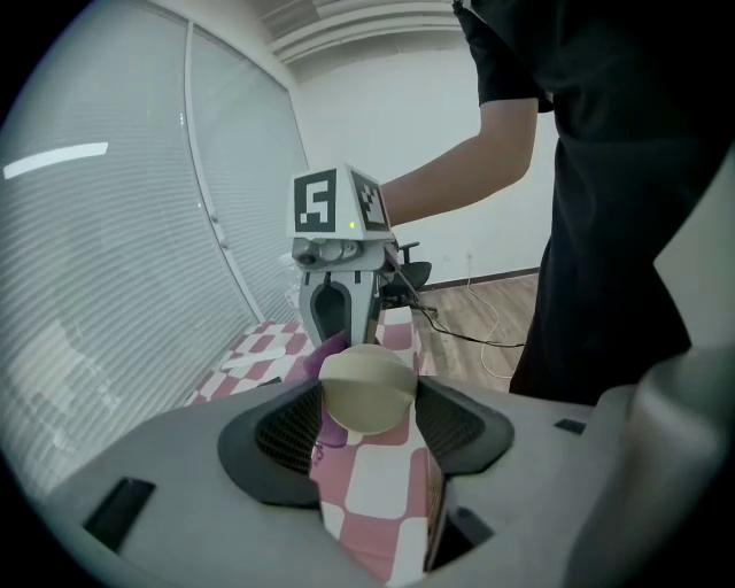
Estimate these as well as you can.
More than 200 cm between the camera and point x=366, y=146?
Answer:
No.
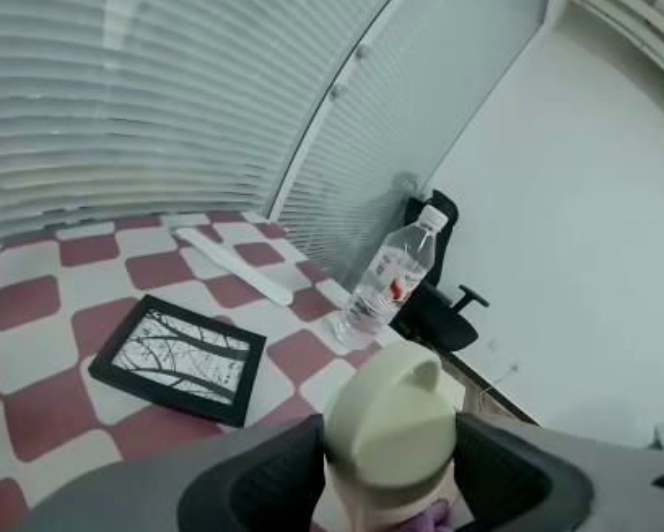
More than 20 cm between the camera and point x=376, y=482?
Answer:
No.
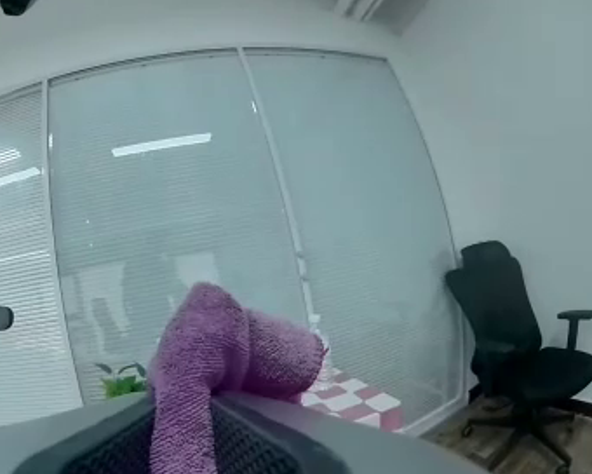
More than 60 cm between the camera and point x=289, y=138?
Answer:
Yes.
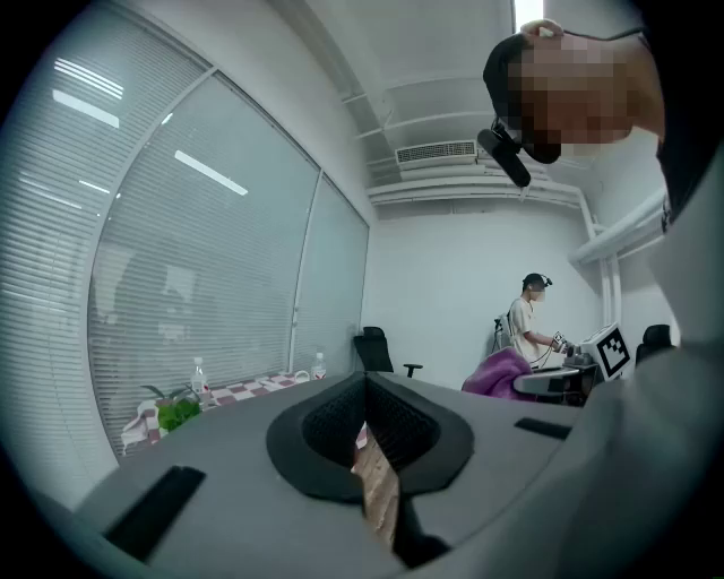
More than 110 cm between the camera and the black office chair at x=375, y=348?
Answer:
Yes.
